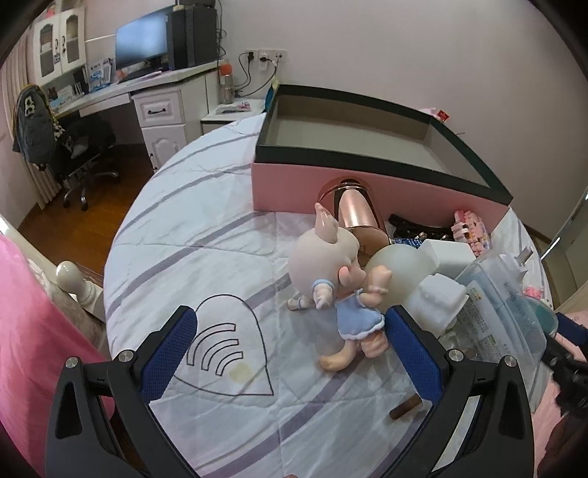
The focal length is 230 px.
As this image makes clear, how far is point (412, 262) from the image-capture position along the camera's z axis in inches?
4.53

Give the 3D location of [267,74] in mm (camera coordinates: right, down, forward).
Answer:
(-126, -1006, 1090)

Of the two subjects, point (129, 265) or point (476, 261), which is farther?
point (129, 265)

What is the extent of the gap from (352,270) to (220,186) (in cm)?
15.0

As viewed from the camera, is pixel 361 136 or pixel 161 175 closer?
pixel 161 175

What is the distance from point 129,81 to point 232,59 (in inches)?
25.83

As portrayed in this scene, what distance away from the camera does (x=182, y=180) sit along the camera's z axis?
0.203 metres

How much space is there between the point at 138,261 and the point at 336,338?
0.146 metres

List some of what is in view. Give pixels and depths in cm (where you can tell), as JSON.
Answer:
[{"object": "rose-gold cylinder", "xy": [353, 210], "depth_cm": 14.3}, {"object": "clear packet", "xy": [496, 313]}, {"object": "blue dress", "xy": [358, 320], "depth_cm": 10.4}, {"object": "empty pink box", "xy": [368, 184], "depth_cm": 16.5}]

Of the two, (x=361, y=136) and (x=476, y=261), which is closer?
(x=476, y=261)

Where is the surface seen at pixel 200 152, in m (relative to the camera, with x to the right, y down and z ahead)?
(-0.105, -0.106, 0.241)

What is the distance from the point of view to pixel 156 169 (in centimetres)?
110.4

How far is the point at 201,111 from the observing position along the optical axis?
99.2cm

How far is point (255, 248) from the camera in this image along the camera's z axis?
6.26 inches

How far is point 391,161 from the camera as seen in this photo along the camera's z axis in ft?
0.497

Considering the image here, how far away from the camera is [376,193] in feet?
0.564

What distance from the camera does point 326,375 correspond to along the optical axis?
107 millimetres

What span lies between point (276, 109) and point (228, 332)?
0.945ft
